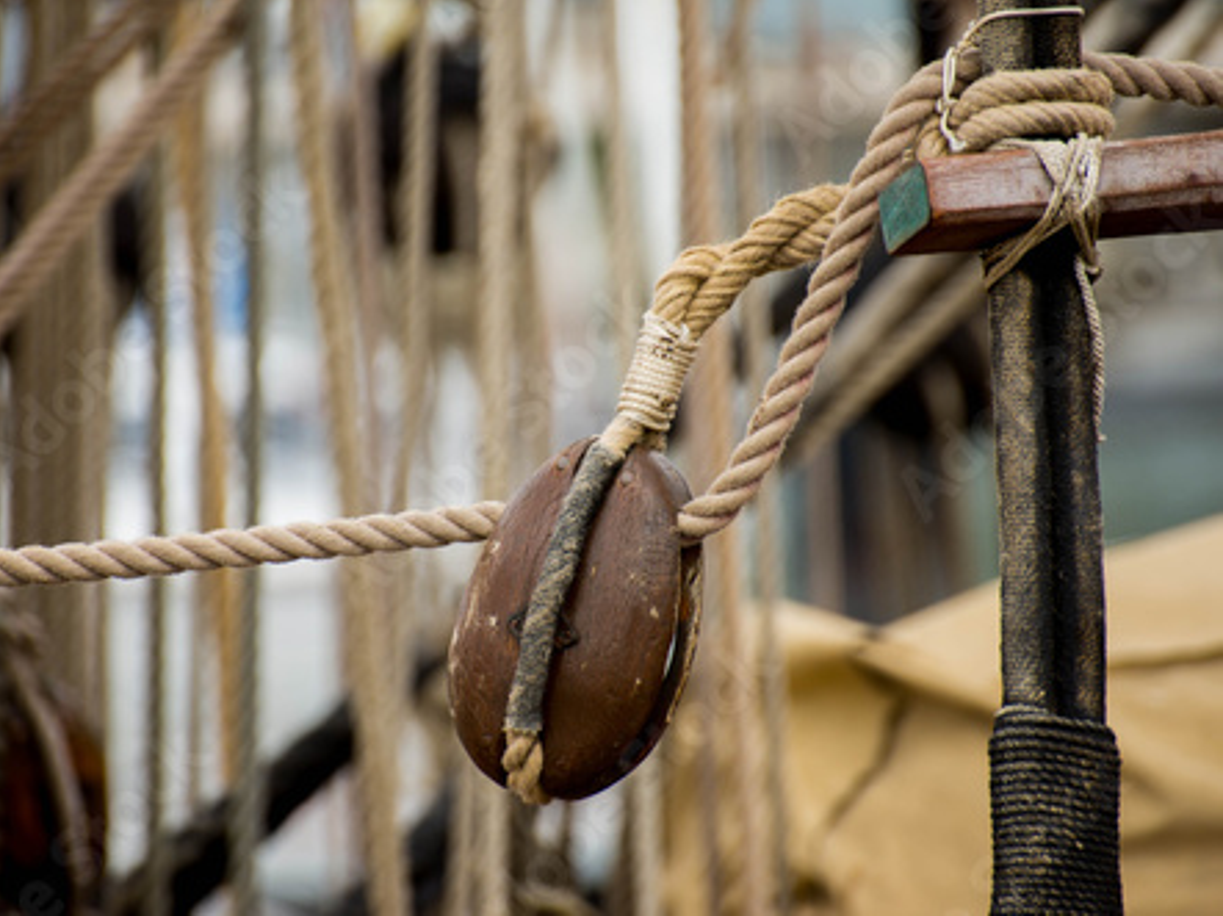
The wooden pulley block located at 590,632 less wide than 300 millimetres? Answer yes or no.
Yes
Figure out the length of the wooden pulley block located at 590,632. Report lengths in millimeters. Tell me briefly.
The longest visible dimension of the wooden pulley block located at 590,632 is 162 millimetres.
What's the distance to the rope knot located at 1027,109 from the camera position? Report lengths in millimeters. Tell me briefly.
The range from the camera to the rope knot located at 1027,109 is 941 millimetres.
